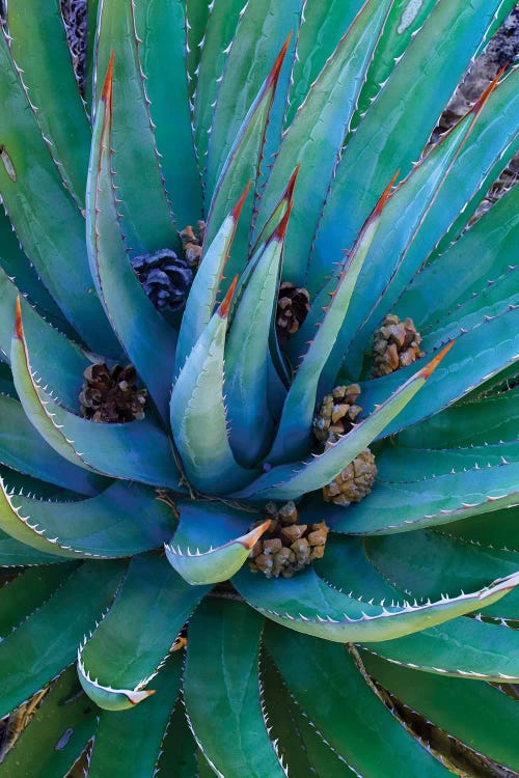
Q: i wonder if the pine cone at pixel 287,543 is wider than 3 in
(yes/no)
A: no
Q: i wonder if the dark pine cone at pixel 111,394 is wider than 3 in
(yes/no)
A: no
Q: What is the distance between the camera and the dark pine cone at pixel 111,394?
A: 29.6 in
